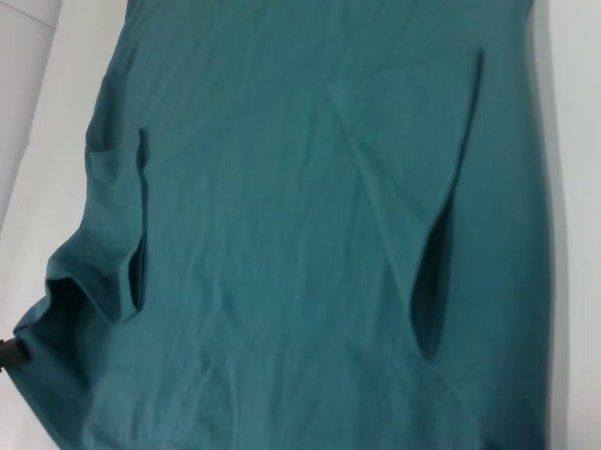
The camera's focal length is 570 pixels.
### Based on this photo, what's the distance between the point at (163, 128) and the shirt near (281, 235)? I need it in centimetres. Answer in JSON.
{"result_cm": 22.7}

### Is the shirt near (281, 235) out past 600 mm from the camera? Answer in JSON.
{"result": false}

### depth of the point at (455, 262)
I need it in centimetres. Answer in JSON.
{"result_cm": 23.9}

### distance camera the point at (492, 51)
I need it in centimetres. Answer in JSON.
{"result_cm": 25.6}

